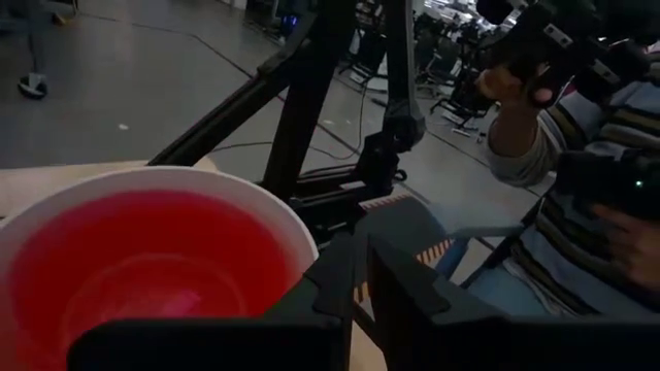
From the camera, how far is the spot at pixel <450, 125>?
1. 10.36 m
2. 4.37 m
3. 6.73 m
2
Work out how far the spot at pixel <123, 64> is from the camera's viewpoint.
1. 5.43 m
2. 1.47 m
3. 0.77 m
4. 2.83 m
4
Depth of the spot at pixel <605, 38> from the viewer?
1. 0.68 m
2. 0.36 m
2
